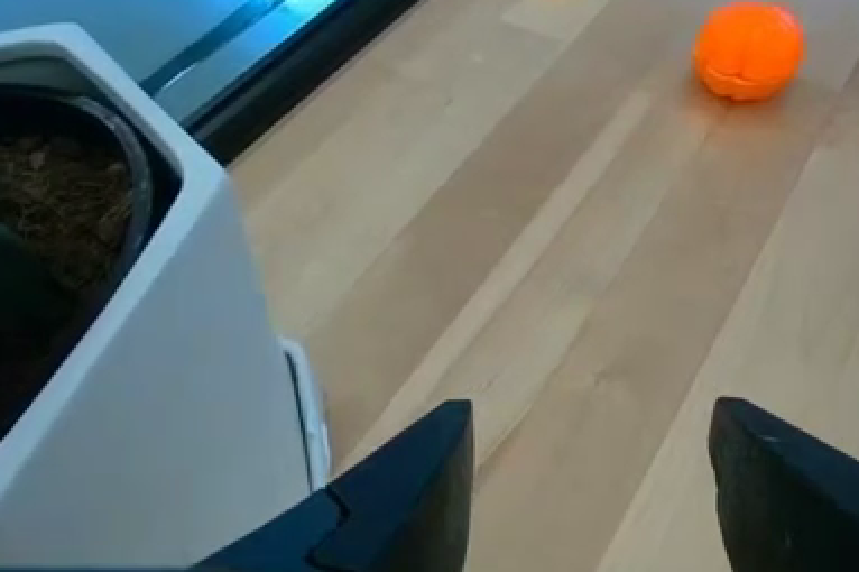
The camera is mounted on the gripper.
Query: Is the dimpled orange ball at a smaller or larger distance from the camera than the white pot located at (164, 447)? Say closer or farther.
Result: farther
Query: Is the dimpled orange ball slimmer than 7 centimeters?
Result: Yes.
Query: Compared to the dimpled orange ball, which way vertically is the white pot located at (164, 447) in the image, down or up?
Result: down
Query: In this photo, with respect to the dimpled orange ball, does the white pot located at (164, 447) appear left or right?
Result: left
